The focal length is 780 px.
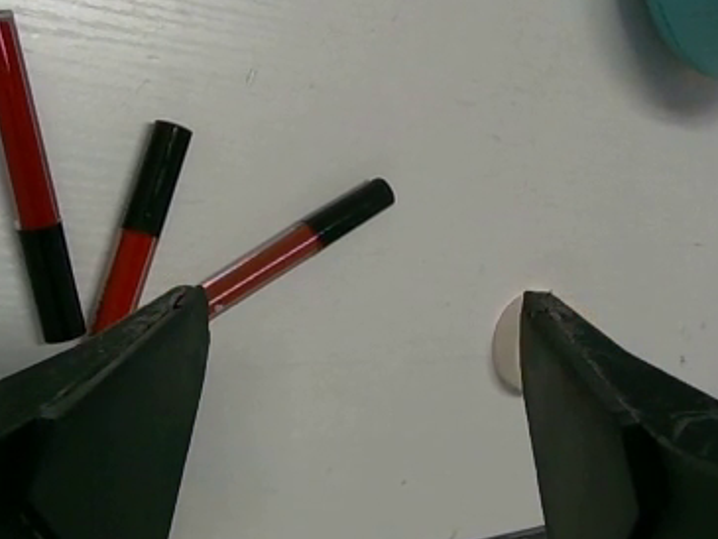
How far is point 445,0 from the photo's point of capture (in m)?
0.324

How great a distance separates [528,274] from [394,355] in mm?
84

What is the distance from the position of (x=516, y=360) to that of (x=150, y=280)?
18.5cm

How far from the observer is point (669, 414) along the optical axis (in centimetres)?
8.6

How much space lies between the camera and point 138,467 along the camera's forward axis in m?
0.114

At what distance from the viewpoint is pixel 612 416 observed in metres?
0.087

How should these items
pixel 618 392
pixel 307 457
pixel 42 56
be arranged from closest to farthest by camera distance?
pixel 618 392 < pixel 42 56 < pixel 307 457

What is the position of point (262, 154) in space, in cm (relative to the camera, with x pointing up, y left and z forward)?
(4.3, 3.6, 29.0)

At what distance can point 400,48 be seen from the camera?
31.6 centimetres

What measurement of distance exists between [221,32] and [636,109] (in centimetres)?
23.5

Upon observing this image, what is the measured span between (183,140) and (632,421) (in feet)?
0.685

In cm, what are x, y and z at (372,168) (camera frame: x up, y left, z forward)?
(4.2, -0.6, 31.8)

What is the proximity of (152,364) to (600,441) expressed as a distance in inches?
2.58

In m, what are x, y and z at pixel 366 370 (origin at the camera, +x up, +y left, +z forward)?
(-0.043, -0.004, 0.333)

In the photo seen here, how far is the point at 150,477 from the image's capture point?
0.119m

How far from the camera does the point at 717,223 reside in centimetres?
45.8

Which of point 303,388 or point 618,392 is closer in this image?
point 618,392

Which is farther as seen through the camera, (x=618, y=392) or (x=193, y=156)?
(x=193, y=156)

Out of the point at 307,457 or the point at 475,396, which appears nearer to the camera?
the point at 307,457

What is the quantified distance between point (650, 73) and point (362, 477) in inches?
10.10

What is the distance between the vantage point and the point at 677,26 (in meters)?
0.367

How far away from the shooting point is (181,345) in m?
0.135

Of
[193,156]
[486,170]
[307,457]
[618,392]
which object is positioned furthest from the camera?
[486,170]
